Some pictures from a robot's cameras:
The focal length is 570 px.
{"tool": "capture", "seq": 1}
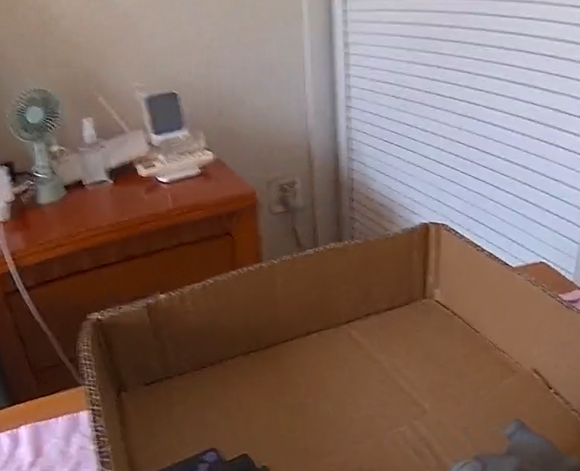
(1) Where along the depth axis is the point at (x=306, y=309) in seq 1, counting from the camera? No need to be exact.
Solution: about 39 cm
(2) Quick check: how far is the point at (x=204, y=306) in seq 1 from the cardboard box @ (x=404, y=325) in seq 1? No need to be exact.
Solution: about 14 cm
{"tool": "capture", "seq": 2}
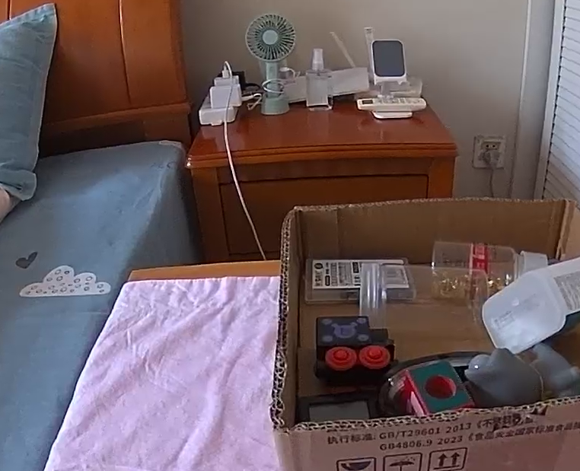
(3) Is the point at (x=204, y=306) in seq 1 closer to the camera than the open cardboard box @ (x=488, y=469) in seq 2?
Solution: nope
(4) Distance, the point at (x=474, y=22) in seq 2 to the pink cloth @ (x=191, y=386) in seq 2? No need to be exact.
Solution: about 117 cm
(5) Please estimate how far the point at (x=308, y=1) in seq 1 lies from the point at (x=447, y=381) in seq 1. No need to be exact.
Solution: about 110 cm
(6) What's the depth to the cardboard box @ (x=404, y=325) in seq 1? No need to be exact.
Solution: about 39 cm
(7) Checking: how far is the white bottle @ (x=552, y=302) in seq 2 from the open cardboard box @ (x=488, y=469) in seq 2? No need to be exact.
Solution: about 11 cm
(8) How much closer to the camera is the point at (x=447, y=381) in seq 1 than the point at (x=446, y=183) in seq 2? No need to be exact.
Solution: 69 cm
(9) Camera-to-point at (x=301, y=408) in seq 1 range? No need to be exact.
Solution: about 32 cm
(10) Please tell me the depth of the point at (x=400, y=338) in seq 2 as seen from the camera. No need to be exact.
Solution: about 40 cm
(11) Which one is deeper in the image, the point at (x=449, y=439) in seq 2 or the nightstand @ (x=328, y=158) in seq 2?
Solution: the nightstand @ (x=328, y=158) in seq 2
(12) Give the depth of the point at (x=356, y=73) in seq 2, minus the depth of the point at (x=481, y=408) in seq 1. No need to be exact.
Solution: 94 cm
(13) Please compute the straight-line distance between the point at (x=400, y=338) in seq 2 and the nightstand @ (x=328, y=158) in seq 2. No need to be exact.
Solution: about 63 cm
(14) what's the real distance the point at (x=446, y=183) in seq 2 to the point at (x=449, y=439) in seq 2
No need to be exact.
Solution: about 81 cm
